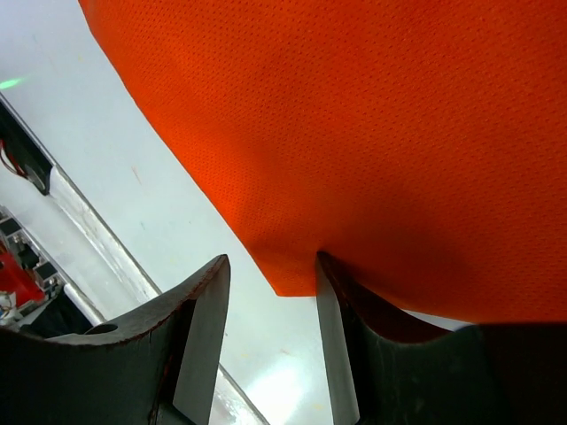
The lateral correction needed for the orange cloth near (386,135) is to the right.
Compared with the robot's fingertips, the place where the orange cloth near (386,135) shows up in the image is higher.
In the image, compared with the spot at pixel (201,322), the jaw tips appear higher.
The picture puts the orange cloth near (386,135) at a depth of 0.098 m.
